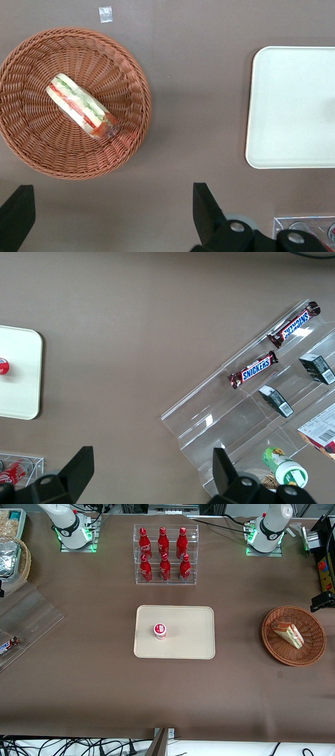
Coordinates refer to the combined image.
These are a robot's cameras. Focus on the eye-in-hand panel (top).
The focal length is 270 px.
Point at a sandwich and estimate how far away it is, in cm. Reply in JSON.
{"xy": [81, 107], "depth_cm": 46.0}
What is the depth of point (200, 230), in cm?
13.2
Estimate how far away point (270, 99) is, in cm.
56.7
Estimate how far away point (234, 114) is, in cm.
57.4
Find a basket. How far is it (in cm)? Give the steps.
Pixel: (25, 134)
Opposite edges: (71, 28), (71, 179)
Span in pixels = 179 - 28 = 151 px
Real span ≈ 28.9 cm
Distance from the camera = focal length · real span / span in pixels = 270 · 28.9 / 151 = 51.7 cm
